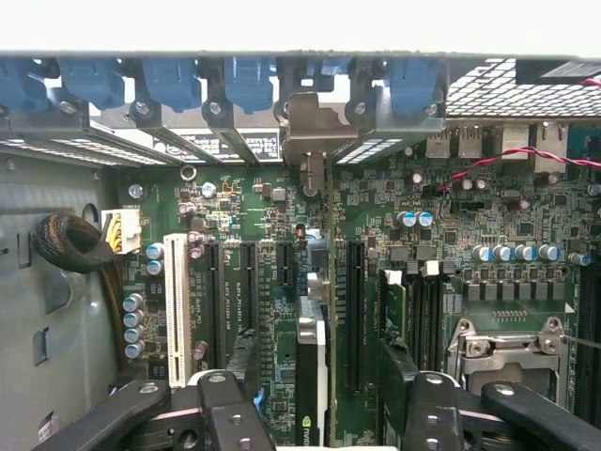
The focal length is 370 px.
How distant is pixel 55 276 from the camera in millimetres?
166

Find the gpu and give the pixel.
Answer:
(312, 376)

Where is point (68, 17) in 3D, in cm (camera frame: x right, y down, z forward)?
(-3.9, -3.6, 6.2)

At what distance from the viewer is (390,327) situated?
20.7cm

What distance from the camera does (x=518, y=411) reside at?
8.7cm

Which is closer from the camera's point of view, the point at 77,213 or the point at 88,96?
the point at 88,96

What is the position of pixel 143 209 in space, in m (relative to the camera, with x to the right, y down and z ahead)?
(-0.090, -0.011, 0.212)

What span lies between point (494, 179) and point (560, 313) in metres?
0.09

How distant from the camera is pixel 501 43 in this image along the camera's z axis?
0.213 ft

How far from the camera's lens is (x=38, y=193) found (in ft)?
0.51

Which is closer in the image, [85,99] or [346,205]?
[85,99]

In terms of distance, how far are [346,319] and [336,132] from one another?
5.53 inches

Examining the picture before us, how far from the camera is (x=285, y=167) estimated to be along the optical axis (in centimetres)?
21.4

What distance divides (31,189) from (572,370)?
1.015 ft

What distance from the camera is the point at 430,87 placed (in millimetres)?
93

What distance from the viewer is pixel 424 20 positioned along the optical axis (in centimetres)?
6.4

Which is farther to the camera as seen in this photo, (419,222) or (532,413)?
(419,222)

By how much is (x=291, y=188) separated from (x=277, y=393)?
4.86 inches
